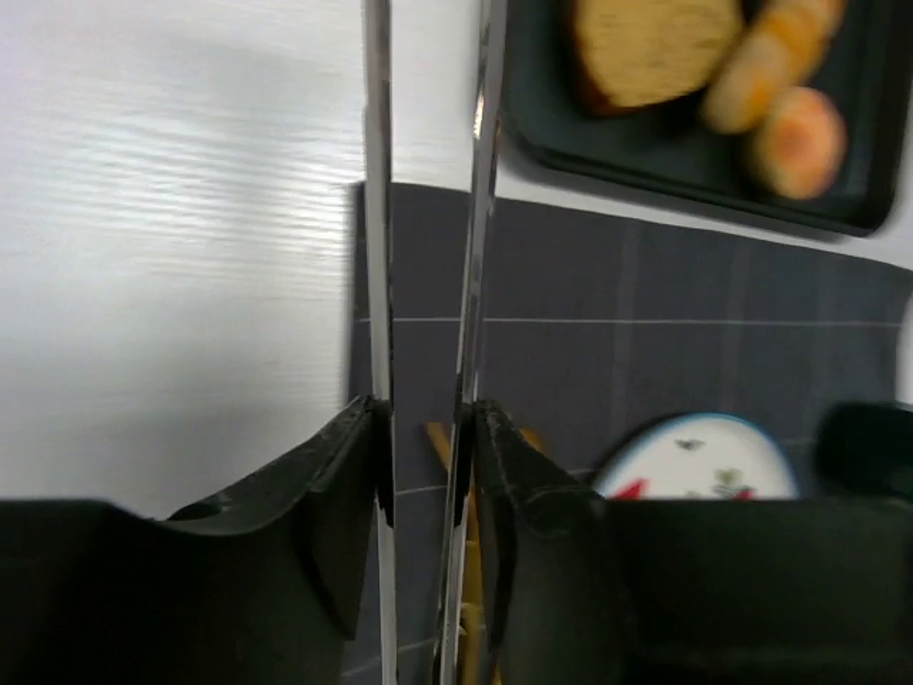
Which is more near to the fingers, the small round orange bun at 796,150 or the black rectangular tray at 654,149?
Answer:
the black rectangular tray
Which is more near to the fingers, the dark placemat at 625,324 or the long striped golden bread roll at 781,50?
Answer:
the dark placemat
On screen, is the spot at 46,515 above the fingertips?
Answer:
no
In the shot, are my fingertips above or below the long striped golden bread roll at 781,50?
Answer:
below
